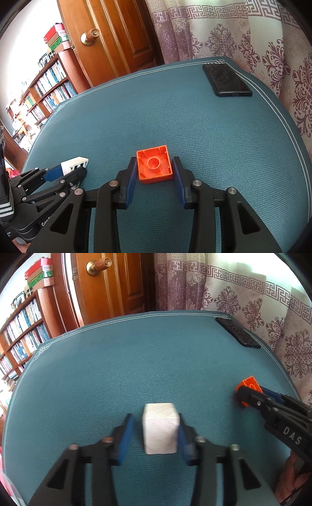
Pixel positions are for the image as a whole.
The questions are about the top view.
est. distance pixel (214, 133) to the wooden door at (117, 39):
61.0 centimeters
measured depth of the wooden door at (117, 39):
44.8 centimeters
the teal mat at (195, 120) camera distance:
16.2 centimeters
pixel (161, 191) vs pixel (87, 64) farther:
pixel (87, 64)
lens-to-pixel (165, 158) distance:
11.7 centimeters
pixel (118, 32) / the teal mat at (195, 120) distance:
60.1 centimeters
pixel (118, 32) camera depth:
43.4 centimeters
